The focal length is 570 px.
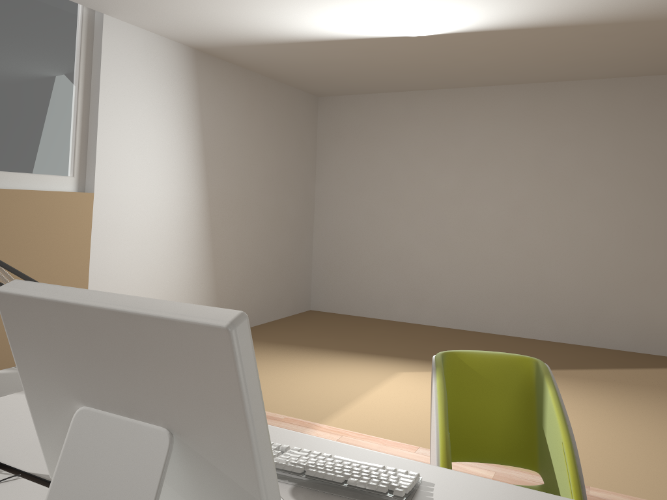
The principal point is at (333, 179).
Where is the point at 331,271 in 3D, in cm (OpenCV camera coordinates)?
(-3, 112, 693)

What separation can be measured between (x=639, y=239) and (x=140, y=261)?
14.9 feet

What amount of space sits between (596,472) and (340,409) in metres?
1.47

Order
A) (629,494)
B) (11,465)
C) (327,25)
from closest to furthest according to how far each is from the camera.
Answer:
(11,465) < (629,494) < (327,25)

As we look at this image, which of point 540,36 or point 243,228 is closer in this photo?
point 540,36

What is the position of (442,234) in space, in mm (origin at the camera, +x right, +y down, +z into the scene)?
(1204, 606, 6327)

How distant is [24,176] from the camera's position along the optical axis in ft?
12.4

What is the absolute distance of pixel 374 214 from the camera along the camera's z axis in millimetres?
6712

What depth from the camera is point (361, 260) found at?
6.75m

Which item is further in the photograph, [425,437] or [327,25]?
[327,25]

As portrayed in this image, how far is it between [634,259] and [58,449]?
5610 mm

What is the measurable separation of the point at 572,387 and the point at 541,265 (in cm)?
178

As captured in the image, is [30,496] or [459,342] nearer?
[30,496]

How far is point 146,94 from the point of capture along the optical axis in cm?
461

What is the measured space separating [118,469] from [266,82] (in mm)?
5518

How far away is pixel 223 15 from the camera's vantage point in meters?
4.17

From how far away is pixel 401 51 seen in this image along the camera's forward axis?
4.96 metres

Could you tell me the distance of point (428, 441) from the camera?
314 cm

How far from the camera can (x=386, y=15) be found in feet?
13.3

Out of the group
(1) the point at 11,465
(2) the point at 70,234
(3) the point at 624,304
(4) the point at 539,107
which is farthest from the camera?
(4) the point at 539,107

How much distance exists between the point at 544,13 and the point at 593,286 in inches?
117

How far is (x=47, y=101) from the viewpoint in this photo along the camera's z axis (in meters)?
3.95

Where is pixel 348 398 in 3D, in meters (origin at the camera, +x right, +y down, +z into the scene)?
(0.10, 1.46, 3.81)
